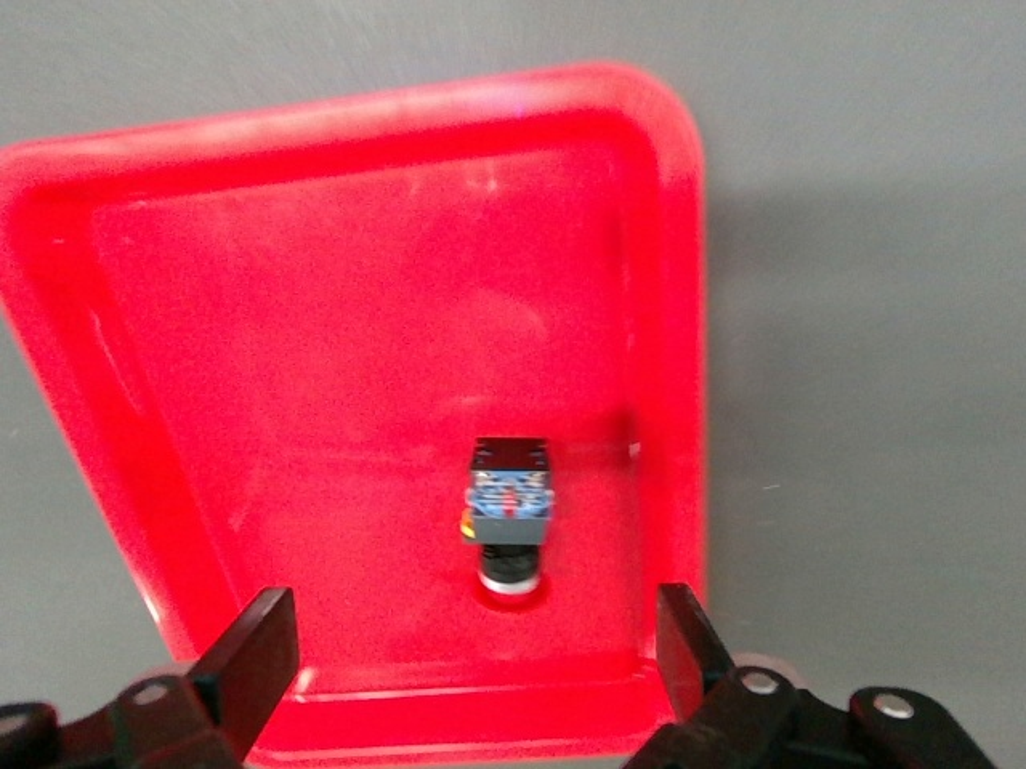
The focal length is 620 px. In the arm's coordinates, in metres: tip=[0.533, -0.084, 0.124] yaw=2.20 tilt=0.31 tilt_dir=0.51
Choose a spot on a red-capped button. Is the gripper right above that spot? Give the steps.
Red-capped button: at (510, 510)
Spot straight below the gripper: (504, 418)
Gap right in the picture: about 0.003 m
Gap up in the picture: about -0.031 m
Picture right, in the arm's axes = (cos(yaw), sin(yaw)) = (cos(2.20), sin(2.20)) = (-0.589, 0.808)
Picture up, in the arm's axes = (-sin(yaw), cos(yaw)) = (-0.808, -0.589)
Move = gap right * picture right + gap up * picture up = 0.003 * (-0.589, 0.808) + (-0.031) * (-0.808, -0.589) = (0.023, 0.021) m
Goal = tip + move = (0.533, -0.084) + (0.023, 0.021) = (0.556, -0.063) m
Distance to move = sqrt(0.023^2 + 0.021^2) = 0.031 m
Lined up (within 0.02 m)? 0.031 >= 0.02, so no
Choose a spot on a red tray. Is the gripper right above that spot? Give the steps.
Red tray: at (323, 289)
Spot straight below the gripper: (504, 418)
Gap right in the picture: about -0.074 m
Gap up in the picture: about 0.061 m
Picture right, in the arm's axes = (cos(yaw), sin(yaw)) = (cos(2.20), sin(2.20)) = (-0.589, 0.808)
Picture up, in the arm's axes = (-sin(yaw), cos(yaw)) = (-0.808, -0.589)
Move = gap right * picture right + gap up * picture up = -0.074 * (-0.589, 0.808) + 0.061 * (-0.808, -0.589) = (-0.006, -0.096) m
Goal = tip + move = (0.533, -0.084) + (-0.006, -0.096) = (0.527, -0.180) m
Distance to move = sqrt((-0.006)^2 + (-0.096)^2) = 0.096 m
Lined up (within 0.02 m)? 0.096 >= 0.02, so no
